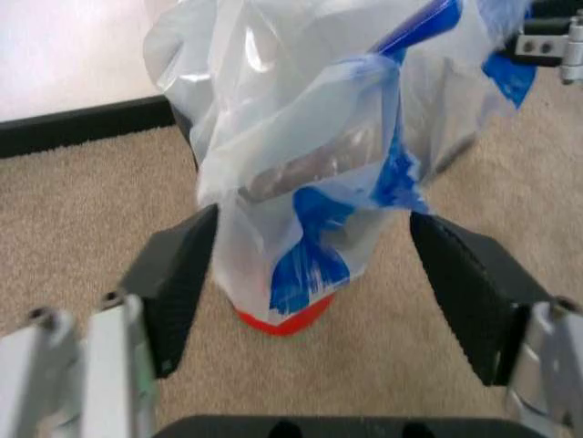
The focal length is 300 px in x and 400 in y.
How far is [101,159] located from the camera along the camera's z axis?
1.666ft

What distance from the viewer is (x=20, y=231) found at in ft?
1.423

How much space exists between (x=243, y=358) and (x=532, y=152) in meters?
0.727

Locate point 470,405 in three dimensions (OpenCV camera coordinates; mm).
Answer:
(253, 190, 410)

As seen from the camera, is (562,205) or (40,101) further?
(562,205)

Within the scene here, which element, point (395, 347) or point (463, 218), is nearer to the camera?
point (395, 347)

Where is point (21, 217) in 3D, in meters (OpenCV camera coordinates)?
(-0.400, -0.006, 0.442)

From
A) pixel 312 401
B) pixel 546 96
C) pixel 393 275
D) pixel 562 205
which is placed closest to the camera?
pixel 312 401

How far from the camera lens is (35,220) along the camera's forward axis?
1.456ft

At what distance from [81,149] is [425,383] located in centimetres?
61.8

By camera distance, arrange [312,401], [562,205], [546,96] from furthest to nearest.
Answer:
[546,96], [562,205], [312,401]

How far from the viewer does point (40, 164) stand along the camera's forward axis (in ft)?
1.592

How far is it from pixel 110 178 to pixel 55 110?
110 millimetres

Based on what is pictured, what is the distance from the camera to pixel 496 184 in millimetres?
618

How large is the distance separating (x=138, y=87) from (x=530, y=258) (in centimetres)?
73.3

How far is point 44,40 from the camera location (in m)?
0.406

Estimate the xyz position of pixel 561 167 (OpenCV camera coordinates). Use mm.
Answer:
(614, -93, 663)

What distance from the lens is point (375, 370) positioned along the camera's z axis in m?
0.417

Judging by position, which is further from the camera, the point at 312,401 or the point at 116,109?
the point at 116,109

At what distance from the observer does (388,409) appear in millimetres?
394

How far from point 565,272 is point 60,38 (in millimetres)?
868

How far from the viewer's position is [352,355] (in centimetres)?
42.2

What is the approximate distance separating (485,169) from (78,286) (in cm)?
76.7
